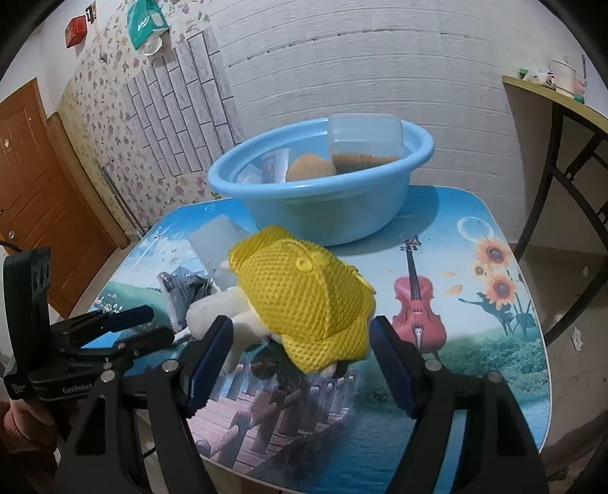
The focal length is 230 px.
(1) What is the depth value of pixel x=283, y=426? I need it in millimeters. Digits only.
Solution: 124
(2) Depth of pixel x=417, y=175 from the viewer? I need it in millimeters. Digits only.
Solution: 687
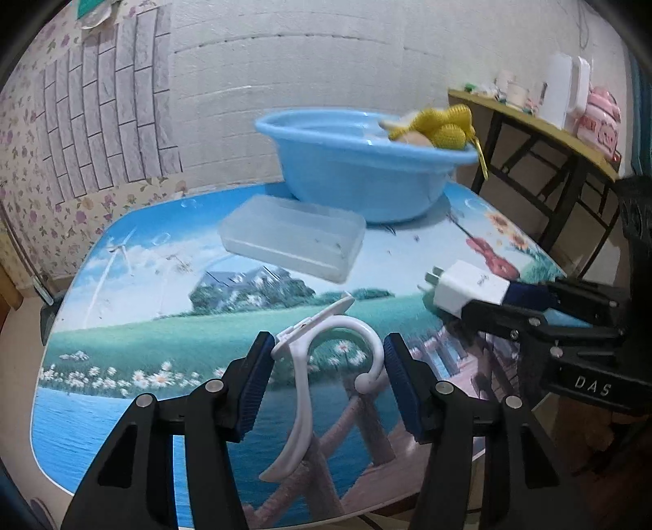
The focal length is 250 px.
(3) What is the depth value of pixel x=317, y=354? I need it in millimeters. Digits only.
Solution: 144
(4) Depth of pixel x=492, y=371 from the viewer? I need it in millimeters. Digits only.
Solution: 133
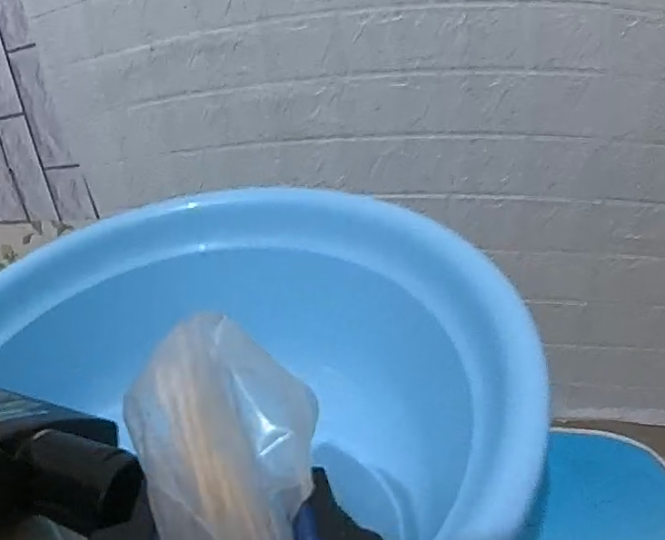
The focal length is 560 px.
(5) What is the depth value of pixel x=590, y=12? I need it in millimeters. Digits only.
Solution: 503
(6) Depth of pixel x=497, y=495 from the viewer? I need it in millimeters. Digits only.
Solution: 121
